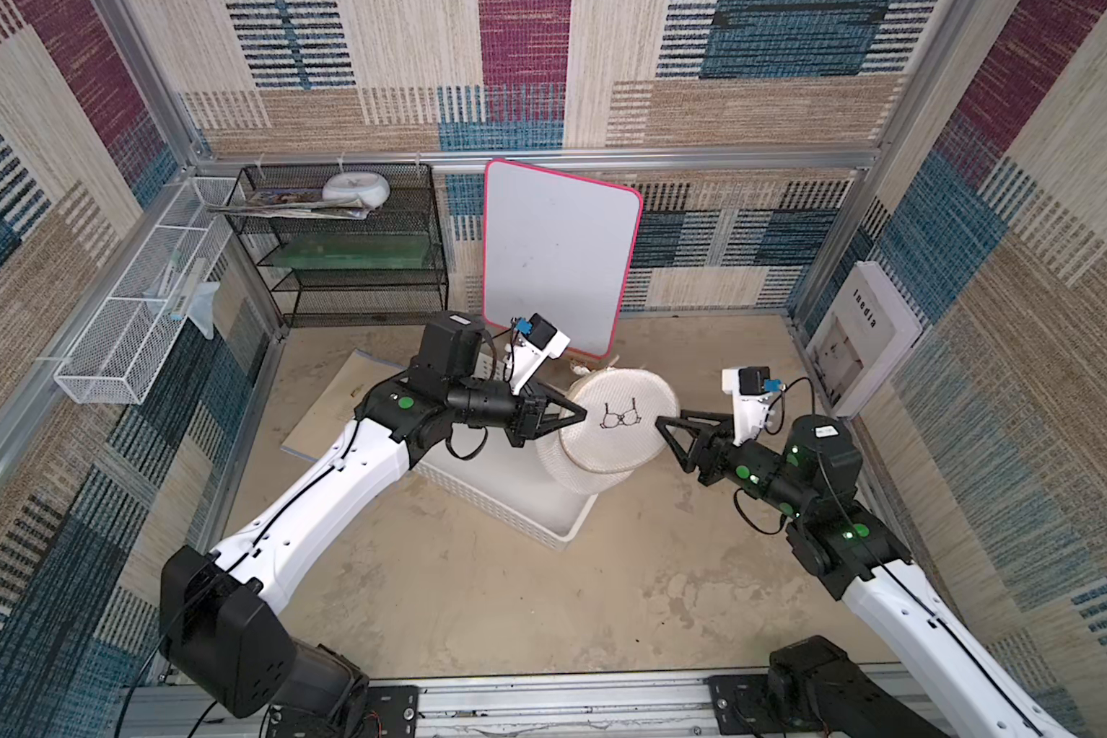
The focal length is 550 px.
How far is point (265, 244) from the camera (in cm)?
110.2
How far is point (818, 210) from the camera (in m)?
1.076
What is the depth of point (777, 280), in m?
1.214
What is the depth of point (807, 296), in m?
1.210
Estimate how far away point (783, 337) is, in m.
1.212
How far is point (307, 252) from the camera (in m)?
1.002
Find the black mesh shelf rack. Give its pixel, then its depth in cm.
(336, 250), 101.4 cm
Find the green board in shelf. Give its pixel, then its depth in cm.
(297, 252), 100.5 cm
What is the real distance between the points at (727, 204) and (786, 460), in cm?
64.9
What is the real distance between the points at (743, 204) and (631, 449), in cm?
61.1
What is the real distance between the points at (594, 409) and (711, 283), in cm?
66.9
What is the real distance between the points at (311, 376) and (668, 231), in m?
0.794
